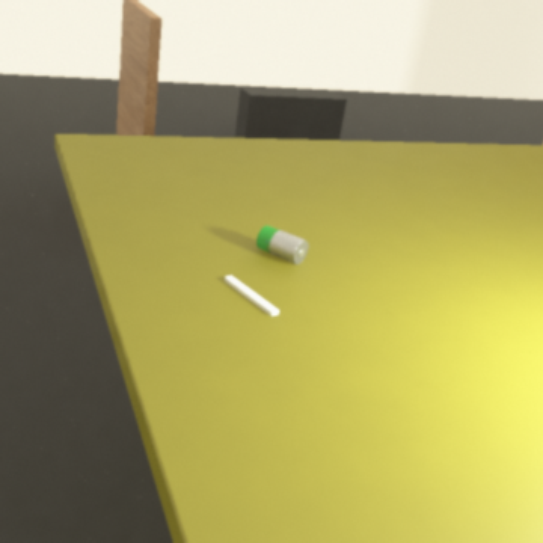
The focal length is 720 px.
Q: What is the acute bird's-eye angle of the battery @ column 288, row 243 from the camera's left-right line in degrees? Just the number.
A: 35
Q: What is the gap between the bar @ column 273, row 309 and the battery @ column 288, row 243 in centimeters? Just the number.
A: 8.9
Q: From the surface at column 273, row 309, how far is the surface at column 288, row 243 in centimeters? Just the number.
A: 14.1
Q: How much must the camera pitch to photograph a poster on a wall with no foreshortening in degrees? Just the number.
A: 26
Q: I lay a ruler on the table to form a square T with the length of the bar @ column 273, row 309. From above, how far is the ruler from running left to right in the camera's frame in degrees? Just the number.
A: 43
